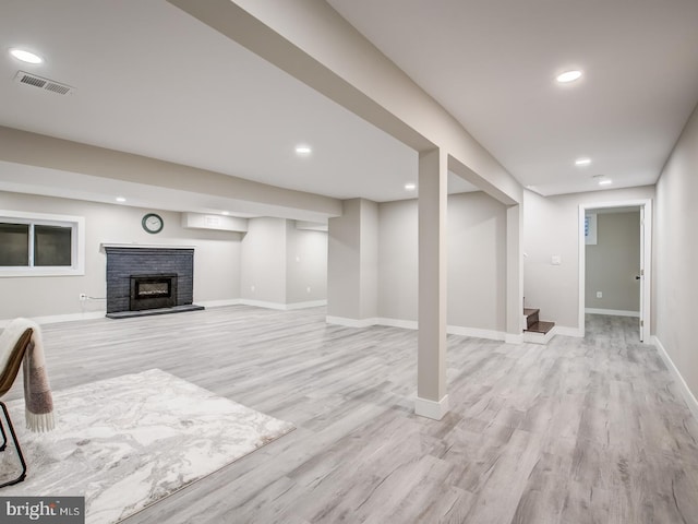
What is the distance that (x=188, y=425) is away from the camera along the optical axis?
258 centimetres

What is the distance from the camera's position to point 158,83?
238 centimetres

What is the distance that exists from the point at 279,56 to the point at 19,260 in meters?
7.50

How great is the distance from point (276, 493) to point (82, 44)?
8.75 feet

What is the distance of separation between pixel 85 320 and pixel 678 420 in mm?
8787

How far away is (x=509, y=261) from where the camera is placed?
17.3ft

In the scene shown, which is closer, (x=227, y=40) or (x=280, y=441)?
(x=227, y=40)

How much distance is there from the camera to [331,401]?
3068mm

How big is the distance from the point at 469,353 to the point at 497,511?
312 centimetres

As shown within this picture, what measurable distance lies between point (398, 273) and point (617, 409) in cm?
410

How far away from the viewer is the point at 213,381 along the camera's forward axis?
139 inches

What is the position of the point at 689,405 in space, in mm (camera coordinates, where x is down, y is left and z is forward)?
(1181, -2807, 2893)

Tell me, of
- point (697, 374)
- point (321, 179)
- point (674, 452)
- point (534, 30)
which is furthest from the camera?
point (321, 179)

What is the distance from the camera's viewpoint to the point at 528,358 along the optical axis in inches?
176

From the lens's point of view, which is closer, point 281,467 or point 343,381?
point 281,467

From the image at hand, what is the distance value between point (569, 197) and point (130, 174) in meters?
6.41

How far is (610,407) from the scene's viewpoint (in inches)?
117

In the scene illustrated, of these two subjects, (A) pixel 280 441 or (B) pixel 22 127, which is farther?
(B) pixel 22 127

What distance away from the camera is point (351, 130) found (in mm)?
3160

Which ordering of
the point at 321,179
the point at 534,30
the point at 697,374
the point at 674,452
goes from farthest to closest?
the point at 321,179 > the point at 697,374 > the point at 674,452 > the point at 534,30

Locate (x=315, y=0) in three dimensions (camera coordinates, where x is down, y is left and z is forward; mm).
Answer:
(-1167, 149, 1569)

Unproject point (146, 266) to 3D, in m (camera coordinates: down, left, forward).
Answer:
(0.11, 4.54, 7.89)

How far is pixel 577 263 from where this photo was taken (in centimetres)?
572
